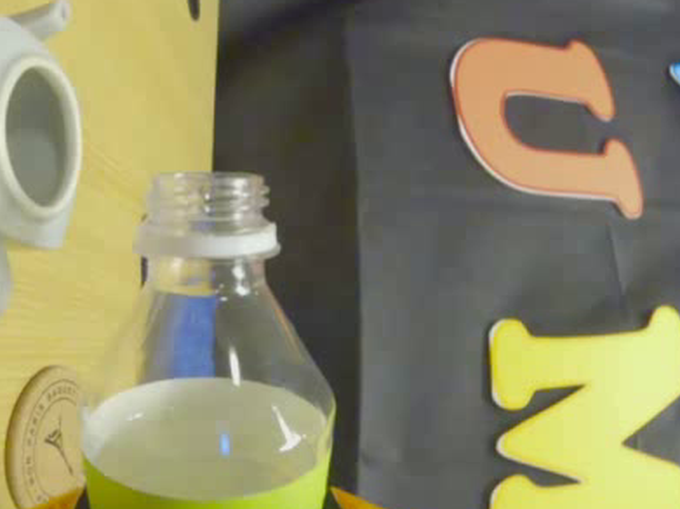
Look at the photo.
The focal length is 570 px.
From this vantage point, how far off is point (466, 212)?
a) 41 centimetres
b) 69 centimetres
b) 69 centimetres
Can you estimate how far point (338, 310) is from point (581, 402)?
a) 16 centimetres
b) 33 centimetres
b) 33 centimetres
Is point (540, 80) nearer the camera than point (581, 402) is?
a) Yes
b) No
b) No
distance camera point (597, 289)
a) 35 centimetres
b) 68 centimetres
b) 68 centimetres
